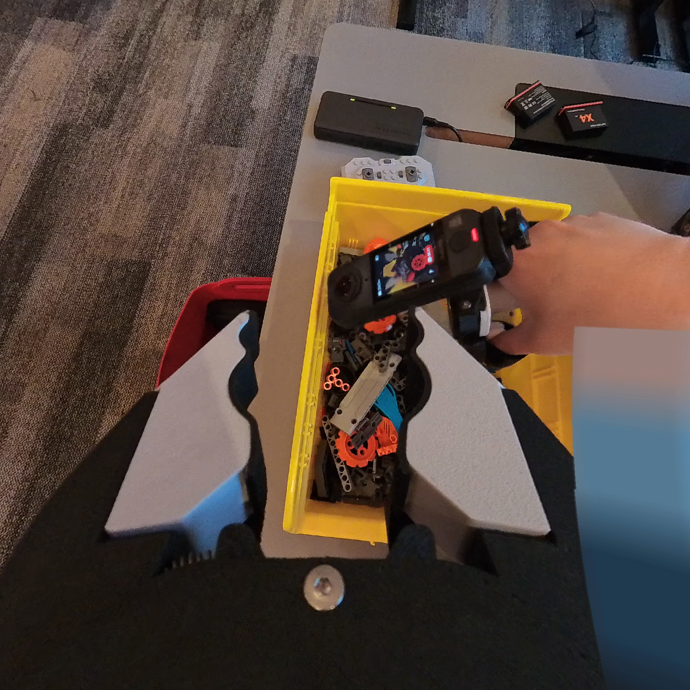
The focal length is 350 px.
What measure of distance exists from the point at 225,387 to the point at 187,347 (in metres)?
0.90

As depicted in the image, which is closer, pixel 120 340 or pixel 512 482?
pixel 512 482

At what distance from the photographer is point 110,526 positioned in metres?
0.06

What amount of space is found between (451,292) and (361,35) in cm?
49.4

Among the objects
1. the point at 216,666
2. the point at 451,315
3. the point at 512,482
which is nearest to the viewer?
the point at 216,666

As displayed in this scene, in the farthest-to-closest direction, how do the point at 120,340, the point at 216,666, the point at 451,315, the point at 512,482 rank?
the point at 120,340 > the point at 451,315 > the point at 512,482 > the point at 216,666

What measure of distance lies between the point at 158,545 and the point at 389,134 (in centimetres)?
47.1

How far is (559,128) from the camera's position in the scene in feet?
1.54

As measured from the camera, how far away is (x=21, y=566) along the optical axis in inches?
2.17

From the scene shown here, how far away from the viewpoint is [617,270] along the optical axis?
180 millimetres

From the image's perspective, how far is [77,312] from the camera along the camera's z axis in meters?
1.08

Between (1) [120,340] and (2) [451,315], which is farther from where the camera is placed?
(1) [120,340]

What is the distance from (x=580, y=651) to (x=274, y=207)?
132.1cm

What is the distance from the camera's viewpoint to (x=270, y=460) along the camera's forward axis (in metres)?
0.34

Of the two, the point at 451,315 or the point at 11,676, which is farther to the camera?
the point at 451,315

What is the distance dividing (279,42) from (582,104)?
4.798 ft

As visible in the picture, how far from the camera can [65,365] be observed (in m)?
1.03

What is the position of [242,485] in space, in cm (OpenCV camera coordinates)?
(-2.1, 2.8, 7.0)

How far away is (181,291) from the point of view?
1.12m

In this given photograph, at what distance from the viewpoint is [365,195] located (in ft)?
1.03

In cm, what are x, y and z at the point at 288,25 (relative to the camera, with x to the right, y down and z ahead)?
(-24.1, -134.5, 145.8)

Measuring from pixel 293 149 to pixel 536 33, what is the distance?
47.66 inches

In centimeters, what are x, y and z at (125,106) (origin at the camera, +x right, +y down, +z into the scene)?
(-83.4, -90.4, 129.4)
